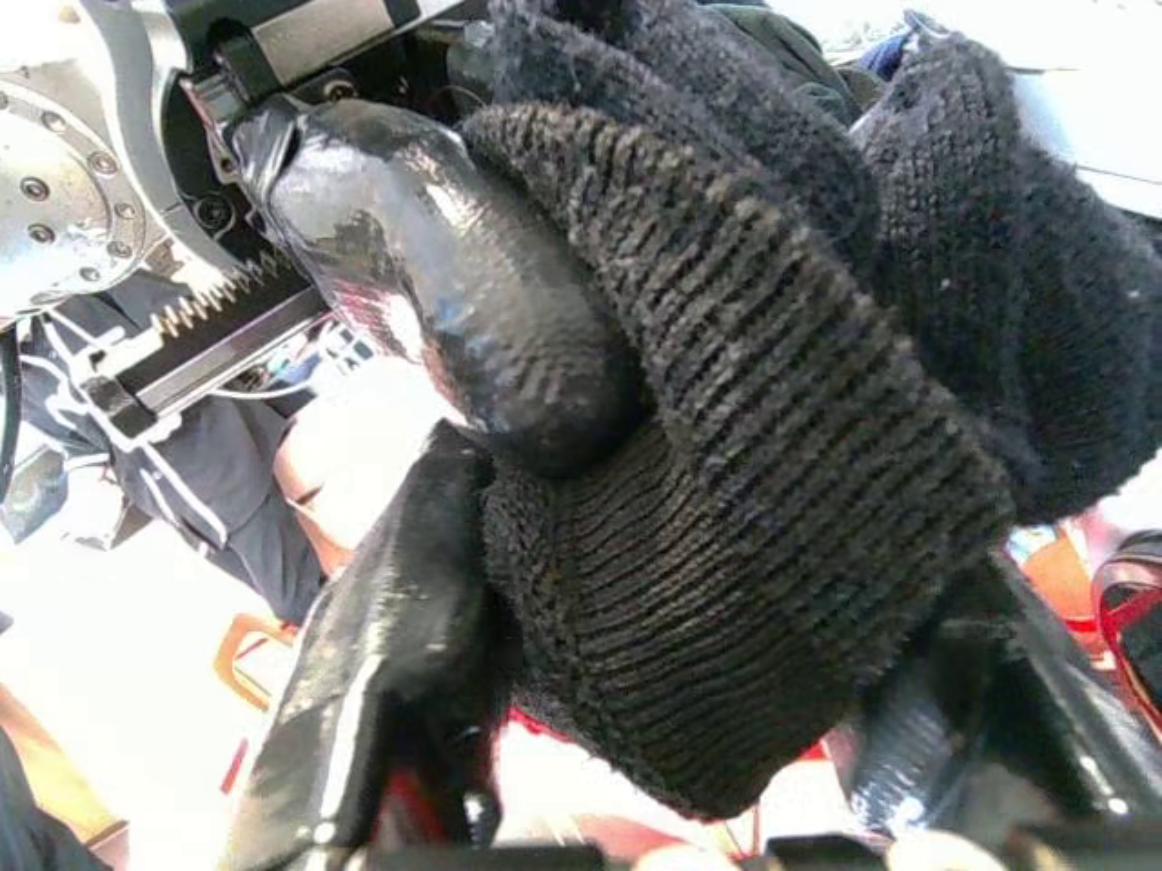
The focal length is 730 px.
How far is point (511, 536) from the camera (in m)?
0.062
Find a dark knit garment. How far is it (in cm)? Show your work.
Location: (709, 588)
Endpoints: (498, 585), (822, 240)
Span in pixels = sqrt((822 - 498)**2 + (585 - 240)**2) = 473 px
True span ~ 3.7 cm
Distance from the camera = focal length * true span / span in pixels = 730 * 3.7 / 473 = 5.7 cm
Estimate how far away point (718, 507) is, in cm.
5.4
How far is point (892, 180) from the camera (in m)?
0.061
